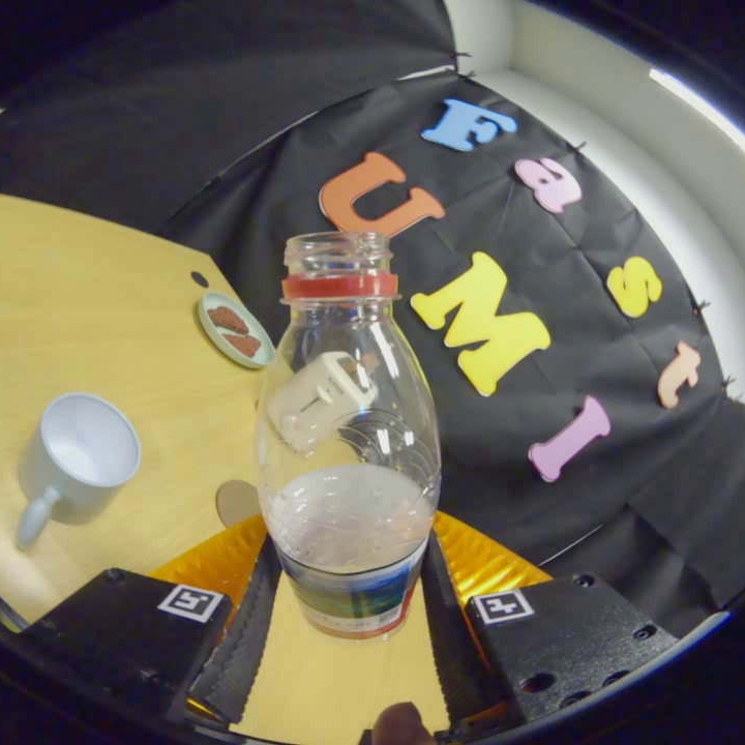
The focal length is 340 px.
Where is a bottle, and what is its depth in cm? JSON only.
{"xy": [348, 422], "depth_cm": 8.8}
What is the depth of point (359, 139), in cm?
84.1
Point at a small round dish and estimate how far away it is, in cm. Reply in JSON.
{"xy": [214, 301], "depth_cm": 72.1}
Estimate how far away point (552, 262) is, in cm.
83.4
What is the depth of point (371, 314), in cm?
9.0
